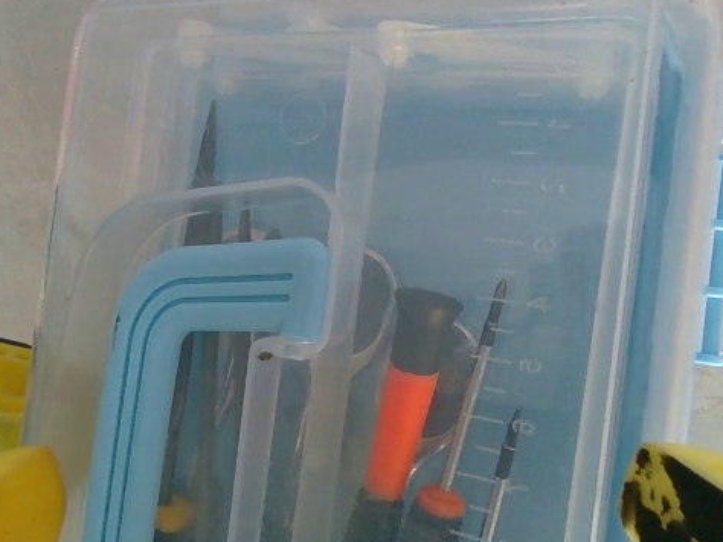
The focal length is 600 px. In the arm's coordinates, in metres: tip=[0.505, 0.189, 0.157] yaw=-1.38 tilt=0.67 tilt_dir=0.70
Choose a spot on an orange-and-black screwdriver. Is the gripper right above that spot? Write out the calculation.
Orange-and-black screwdriver: at (397, 432)
Going straight down, the gripper lands at: (418, 428)
Gap right in the picture: about -0.004 m
Gap up in the picture: about -0.002 m
Picture right, in the arm's axes = (cos(yaw), sin(yaw)) = (cos(-1.38), sin(-1.38)) = (0.190, -0.982)
Picture up, in the arm's axes = (-sin(yaw), cos(yaw)) = (0.982, 0.190)
Move = gap right * picture right + gap up * picture up = -0.004 * (0.190, -0.982) + (-0.002) * (0.982, 0.190) = (-0.003, 0.004) m
Target = tip + move = (0.505, 0.189) + (-0.003, 0.004) = (0.502, 0.193) m
Length of the move = sqrt((-0.003)^2 + 0.004^2) = 0.005 m
Lined up (within 0.02 m)? 0.005 < 0.02, so yes
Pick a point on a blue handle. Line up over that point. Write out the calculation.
Blue handle: at (136, 409)
Going straight down, the gripper lands at: (418, 428)
Gap right in the picture: about -0.057 m
Gap up in the picture: about 0.005 m
Picture right, in the arm's axes = (cos(yaw), sin(yaw)) = (cos(-1.38), sin(-1.38)) = (0.190, -0.982)
Picture up, in the arm's axes = (-sin(yaw), cos(yaw)) = (0.982, 0.190)
Move = gap right * picture right + gap up * picture up = -0.057 * (0.190, -0.982) + 0.005 * (0.982, 0.190) = (-0.006, 0.057) m
Target = tip + move = (0.505, 0.189) + (-0.006, 0.057) = (0.499, 0.246) m
Length of the move = sqrt((-0.006)^2 + 0.057^2) = 0.057 m
Lined up already (within 0.02 m)? 0.057 >= 0.02, so no
